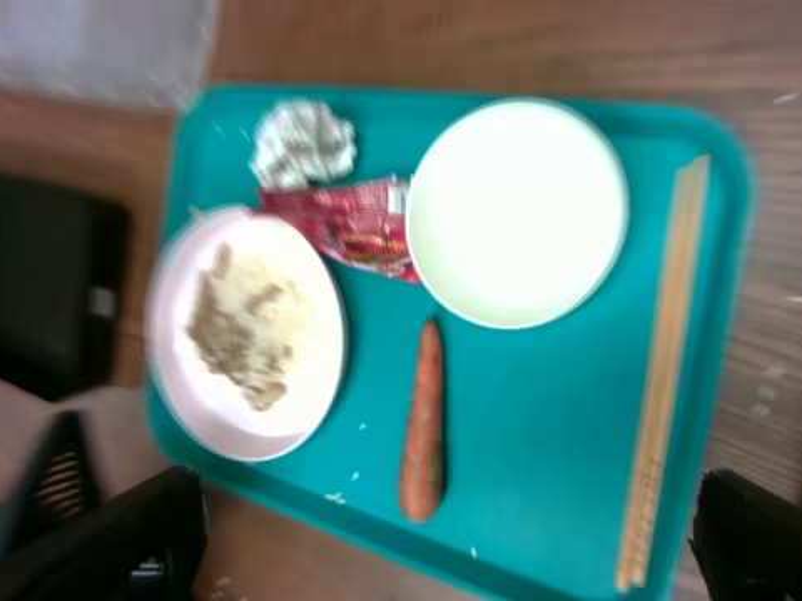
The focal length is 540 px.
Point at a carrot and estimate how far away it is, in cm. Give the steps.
Location: (421, 486)
Edges: (421, 333), (421, 520)
Size in pixels = 520 − 333 = 187 px
Real size ≈ 11.9 cm
Depth = focal length × real size ÷ size in pixels = 540 × 11.9 ÷ 187 = 34.4 cm
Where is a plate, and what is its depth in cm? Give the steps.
Location: (249, 434)
Edges: (245, 209), (245, 459)
Size in pixels = 459 − 209 = 250 px
Real size ≈ 18.8 cm
Depth = focal length × real size ÷ size in pixels = 540 × 18.8 ÷ 250 = 40.6 cm
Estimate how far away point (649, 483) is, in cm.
30.2
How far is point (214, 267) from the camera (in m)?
0.42
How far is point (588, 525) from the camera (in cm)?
31.9
